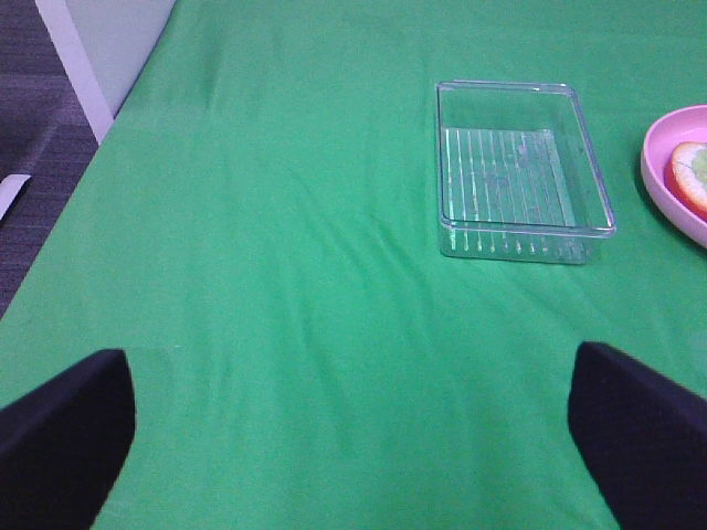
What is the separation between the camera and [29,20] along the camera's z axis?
2.04 m

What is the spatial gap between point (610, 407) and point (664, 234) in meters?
0.43

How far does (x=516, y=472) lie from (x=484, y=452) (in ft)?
0.07

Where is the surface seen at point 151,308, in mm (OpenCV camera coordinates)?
(-154, 52, 424)

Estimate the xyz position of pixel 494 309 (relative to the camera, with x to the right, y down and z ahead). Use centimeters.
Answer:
(11.1, 5.4, 42.5)

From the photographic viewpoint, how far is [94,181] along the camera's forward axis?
512 millimetres

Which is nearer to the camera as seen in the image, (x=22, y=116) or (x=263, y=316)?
(x=263, y=316)

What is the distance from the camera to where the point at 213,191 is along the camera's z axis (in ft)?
1.66

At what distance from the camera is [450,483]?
0.34 meters

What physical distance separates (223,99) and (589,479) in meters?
0.49

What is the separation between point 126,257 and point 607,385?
0.42m

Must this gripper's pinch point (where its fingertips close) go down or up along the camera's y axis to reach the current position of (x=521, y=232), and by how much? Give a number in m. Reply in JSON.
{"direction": "up", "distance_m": 0.038}

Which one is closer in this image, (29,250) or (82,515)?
(82,515)

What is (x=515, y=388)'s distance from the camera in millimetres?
384

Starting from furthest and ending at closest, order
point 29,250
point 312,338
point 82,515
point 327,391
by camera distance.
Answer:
1. point 29,250
2. point 312,338
3. point 327,391
4. point 82,515

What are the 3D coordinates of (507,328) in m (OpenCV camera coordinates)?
(0.118, 0.066, 0.414)

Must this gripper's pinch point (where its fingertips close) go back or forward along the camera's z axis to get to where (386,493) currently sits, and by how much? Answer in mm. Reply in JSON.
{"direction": "forward", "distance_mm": 219}

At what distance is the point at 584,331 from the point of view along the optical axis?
0.41 metres

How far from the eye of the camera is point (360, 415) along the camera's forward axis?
0.37m

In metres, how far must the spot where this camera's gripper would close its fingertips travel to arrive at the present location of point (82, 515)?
0.06

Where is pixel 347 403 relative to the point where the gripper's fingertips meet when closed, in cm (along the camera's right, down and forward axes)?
(-0.3, 8.0, 25.4)

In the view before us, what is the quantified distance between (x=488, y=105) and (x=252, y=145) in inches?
9.54

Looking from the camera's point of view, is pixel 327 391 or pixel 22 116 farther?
pixel 22 116

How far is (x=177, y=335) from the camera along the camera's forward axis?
0.41m

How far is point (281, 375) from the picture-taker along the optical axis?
388mm

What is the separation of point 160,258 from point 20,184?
1.26 m

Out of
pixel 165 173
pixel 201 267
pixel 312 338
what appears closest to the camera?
pixel 312 338
